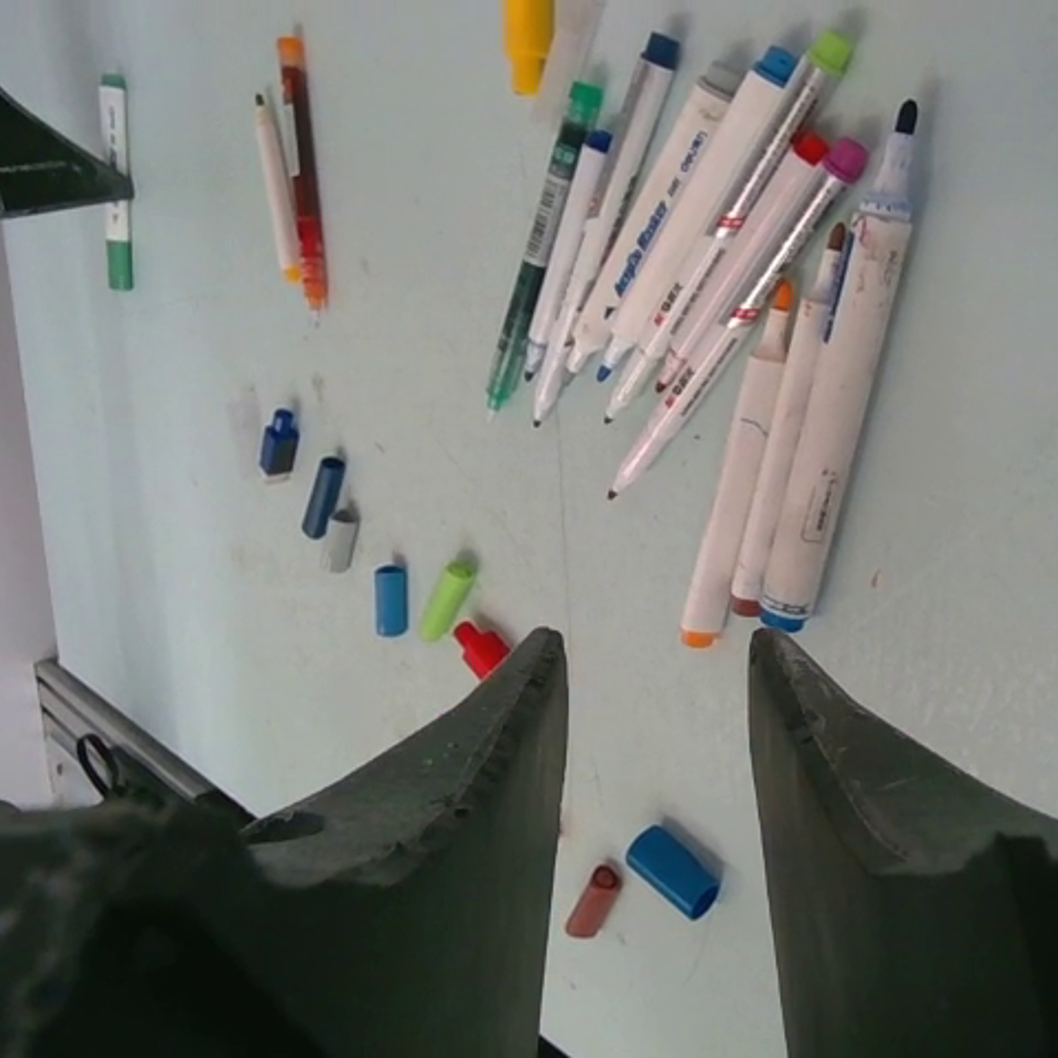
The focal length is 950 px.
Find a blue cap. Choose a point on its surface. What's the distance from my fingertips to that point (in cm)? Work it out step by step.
Where the fingertips would meet: pixel (655, 644), depth ≈ 14.9 cm
Blue cap: pixel (671, 869), depth ≈ 31.6 cm
Forward = object depth - fingertip depth = 31.6 - 14.9 = 16.7 cm
Right of the fingertips ≈ 0.4 cm
Down from the fingertips ≈ 9.5 cm
Distance = sqrt(forward^2 + right^2 + down^2) = sqrt(16.7^2 + 0.4^2 + 9.5^2) = 19.2 cm
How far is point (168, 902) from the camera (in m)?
0.040
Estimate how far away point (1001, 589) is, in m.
0.233
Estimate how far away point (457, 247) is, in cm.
35.7
